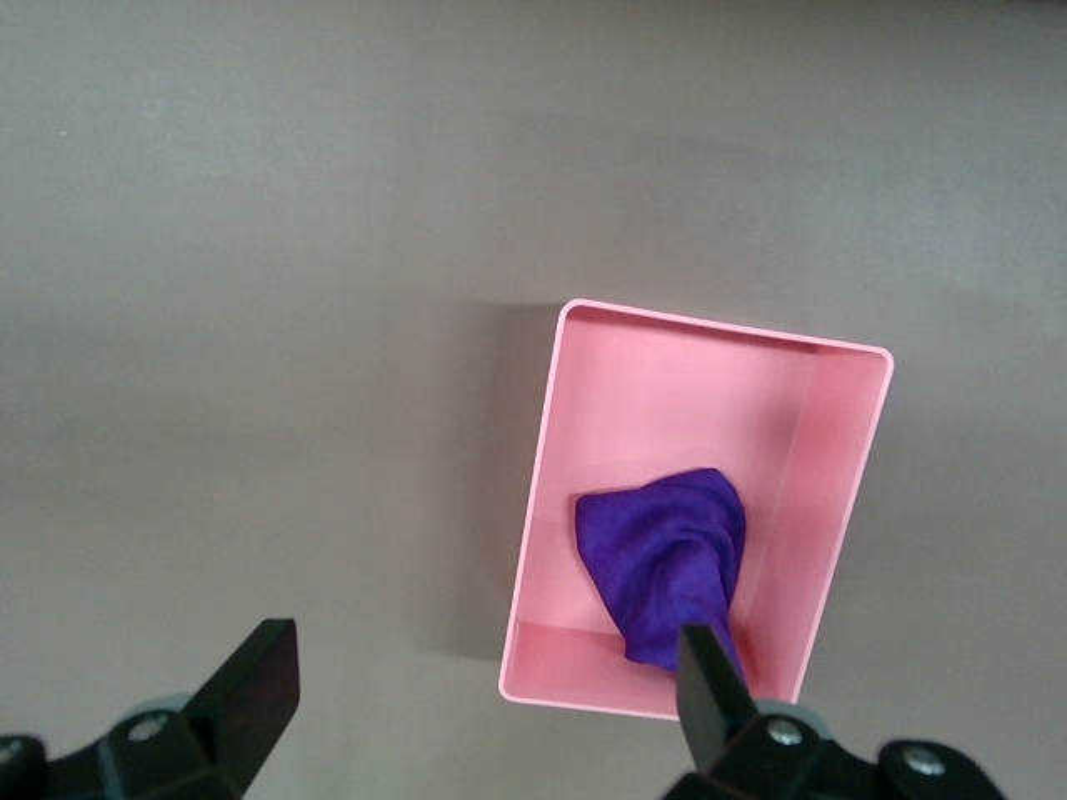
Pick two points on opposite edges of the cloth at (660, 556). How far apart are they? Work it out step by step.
Physical span: about 15.8 cm
Opposite edges: (660, 479), (660, 665)
Span in the image = 665 - 479 = 186 px
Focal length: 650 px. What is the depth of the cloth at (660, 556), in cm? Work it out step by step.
Depth = focal length * physical span / span in the image = 650 * 15.8 / 186 = 55.2 cm
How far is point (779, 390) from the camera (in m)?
0.560
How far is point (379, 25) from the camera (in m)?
0.489
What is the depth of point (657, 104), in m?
0.506
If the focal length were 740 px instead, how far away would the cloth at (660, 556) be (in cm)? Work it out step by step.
Depth = focal length * physical span / span in the image = 740 * 15.8 / 186 = 62.9 cm
